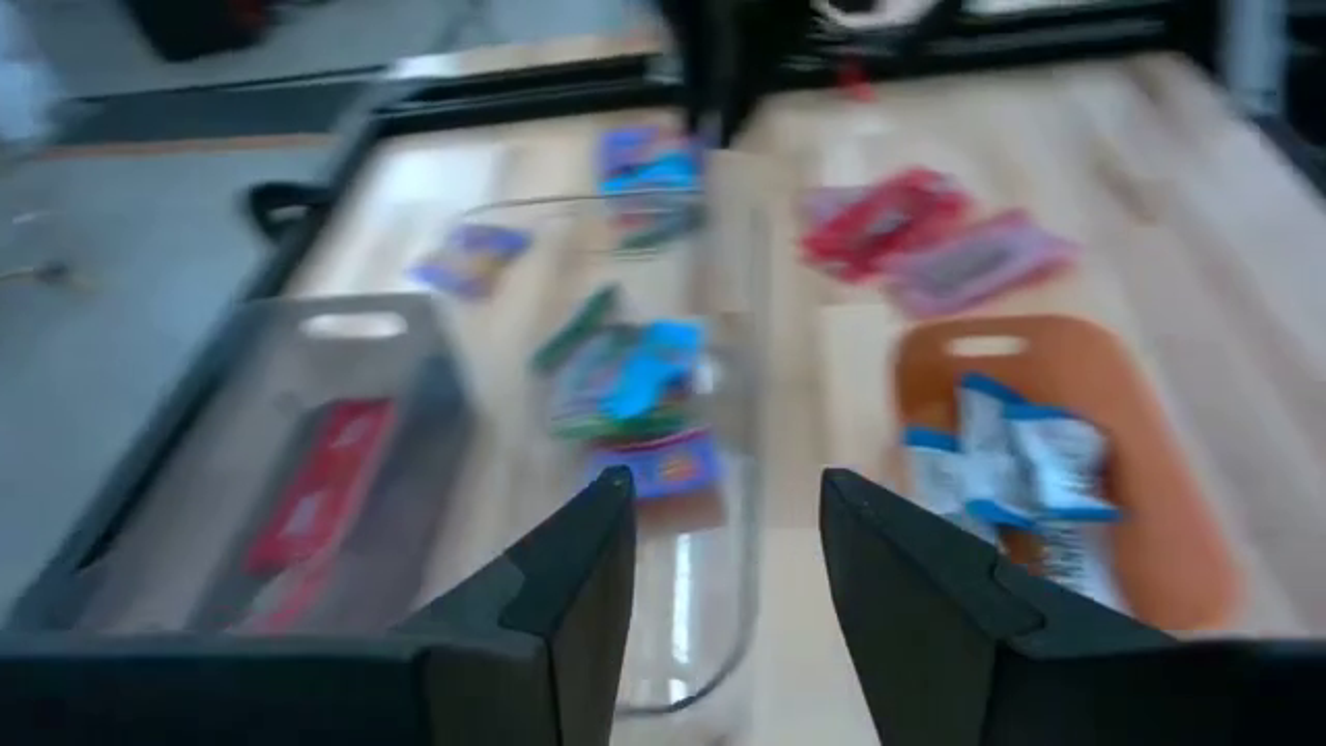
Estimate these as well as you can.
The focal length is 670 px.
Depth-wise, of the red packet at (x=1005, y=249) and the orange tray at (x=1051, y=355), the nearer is the orange tray.
